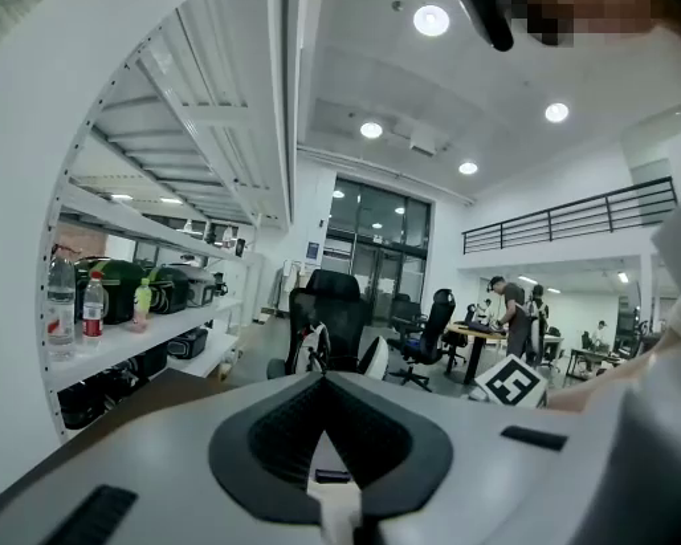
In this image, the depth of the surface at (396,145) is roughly 17.1 feet.
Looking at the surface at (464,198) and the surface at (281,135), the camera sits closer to the surface at (281,135).
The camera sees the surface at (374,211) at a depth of 20.4 feet.
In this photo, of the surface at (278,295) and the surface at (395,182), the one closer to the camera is the surface at (278,295).
